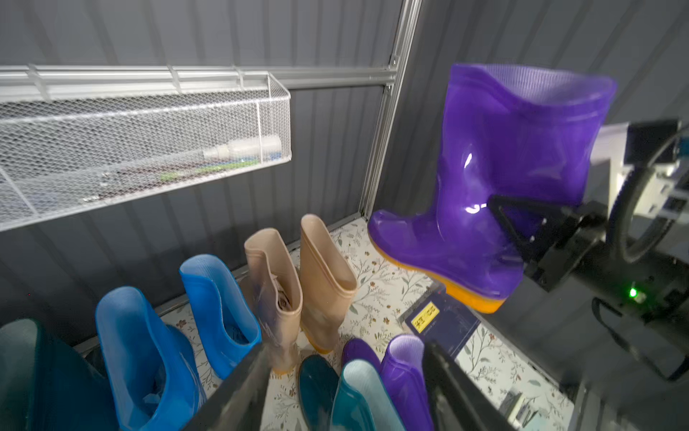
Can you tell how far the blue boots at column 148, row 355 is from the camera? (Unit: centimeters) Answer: 35 cm.
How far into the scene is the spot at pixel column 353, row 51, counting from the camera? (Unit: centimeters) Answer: 55 cm.
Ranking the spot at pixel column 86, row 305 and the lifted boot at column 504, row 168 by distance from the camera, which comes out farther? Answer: The spot at pixel column 86, row 305.
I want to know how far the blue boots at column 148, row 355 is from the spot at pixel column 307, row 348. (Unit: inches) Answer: 12 in.
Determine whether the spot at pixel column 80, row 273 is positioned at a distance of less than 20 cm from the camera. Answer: No.
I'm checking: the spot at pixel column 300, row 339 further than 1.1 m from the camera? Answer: No.
